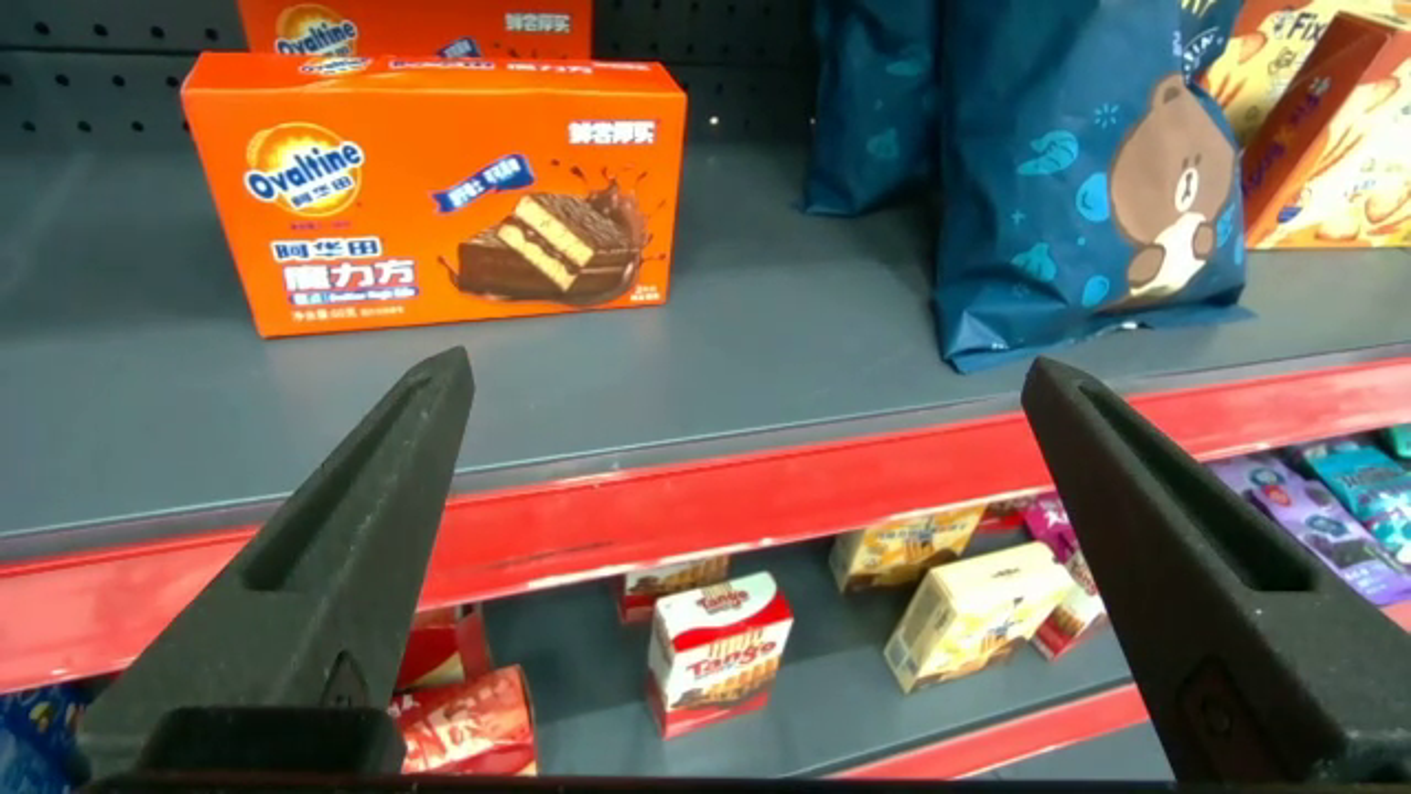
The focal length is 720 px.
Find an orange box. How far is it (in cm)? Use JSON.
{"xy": [431, 188], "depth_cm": 28.2}
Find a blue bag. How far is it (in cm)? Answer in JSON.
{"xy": [1083, 164], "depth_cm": 31.1}
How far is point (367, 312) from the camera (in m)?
0.306
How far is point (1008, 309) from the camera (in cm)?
33.2
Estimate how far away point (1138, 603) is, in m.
0.092
